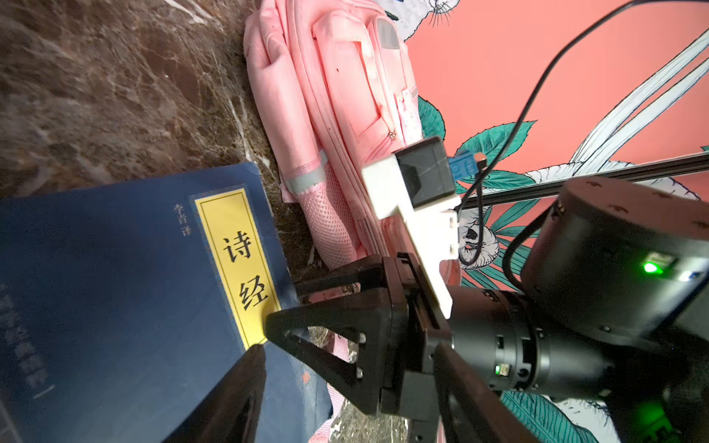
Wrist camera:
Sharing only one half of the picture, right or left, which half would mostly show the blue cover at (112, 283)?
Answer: left
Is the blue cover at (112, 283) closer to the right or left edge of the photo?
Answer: left
